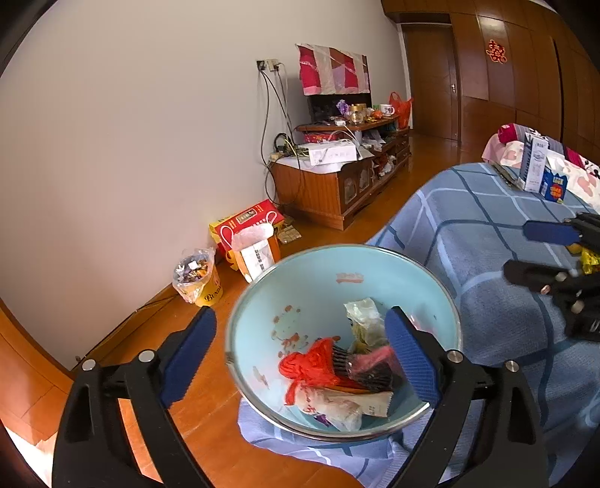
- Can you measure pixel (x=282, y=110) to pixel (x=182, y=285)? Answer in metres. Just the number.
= 1.206
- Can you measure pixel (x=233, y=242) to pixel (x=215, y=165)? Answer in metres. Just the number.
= 0.464
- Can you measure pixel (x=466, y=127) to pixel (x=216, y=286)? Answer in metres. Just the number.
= 3.673
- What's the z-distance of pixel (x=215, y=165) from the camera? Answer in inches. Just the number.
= 44.4
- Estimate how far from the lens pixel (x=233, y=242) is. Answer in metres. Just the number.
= 0.993
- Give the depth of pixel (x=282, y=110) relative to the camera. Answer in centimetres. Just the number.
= 132.7
